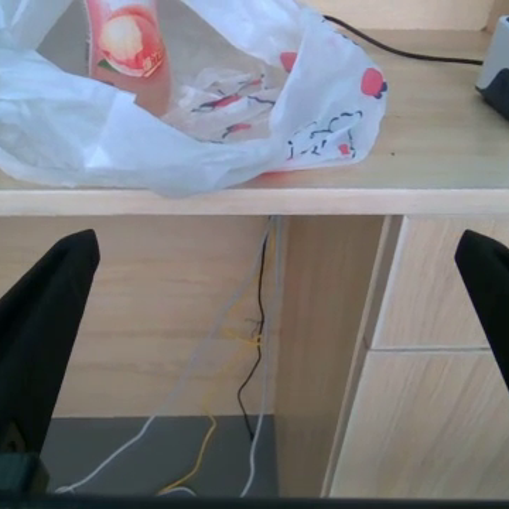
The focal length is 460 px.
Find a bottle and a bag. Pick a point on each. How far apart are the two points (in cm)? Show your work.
Bottle: at (129, 62), depth ≈ 35.3 cm
Bag: at (293, 132), depth ≈ 30.0 cm
Offset in the image plane ≈ 13.9 cm
Depth offset = 35.3 - 30.0 = 5.3 cm
Distance = sqrt(offset in the image plane^2 + depth offset^2) = sqrt(13.9^2 + 5.3^2) = 14.9 cm
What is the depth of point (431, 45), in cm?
57.7
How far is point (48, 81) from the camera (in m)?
0.203
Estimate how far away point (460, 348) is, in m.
0.401
